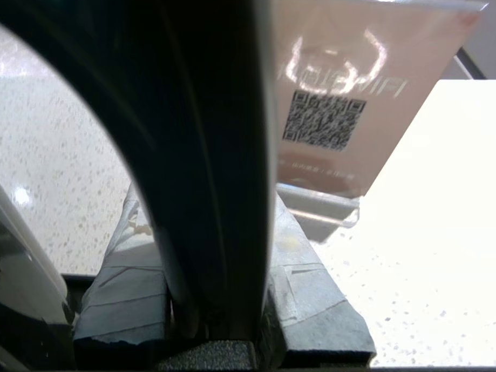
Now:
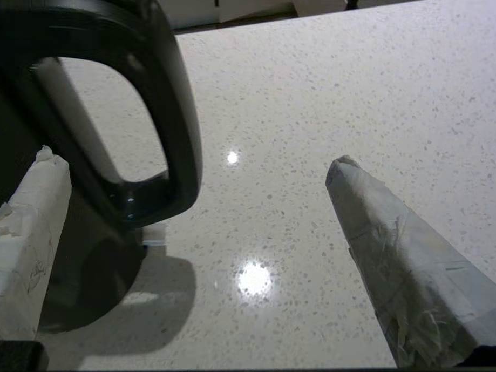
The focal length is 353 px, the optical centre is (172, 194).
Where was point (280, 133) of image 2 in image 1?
out of view
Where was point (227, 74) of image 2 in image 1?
out of view
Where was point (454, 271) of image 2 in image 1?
on the gripper
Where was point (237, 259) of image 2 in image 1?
out of view
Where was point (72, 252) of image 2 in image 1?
out of view
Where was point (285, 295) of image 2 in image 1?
out of view
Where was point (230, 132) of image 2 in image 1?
out of view
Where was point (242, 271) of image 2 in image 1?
out of view
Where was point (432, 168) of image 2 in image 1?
out of view
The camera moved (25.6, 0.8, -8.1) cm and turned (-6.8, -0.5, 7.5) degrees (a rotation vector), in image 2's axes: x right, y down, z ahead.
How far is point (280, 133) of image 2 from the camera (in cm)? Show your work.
Match in image 1: out of view, so can't triangulate
Depth by eye ≈ 33.1 cm
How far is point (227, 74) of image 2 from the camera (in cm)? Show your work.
Match in image 1: out of view, so can't triangulate
Depth by eye ≈ 38.4 cm
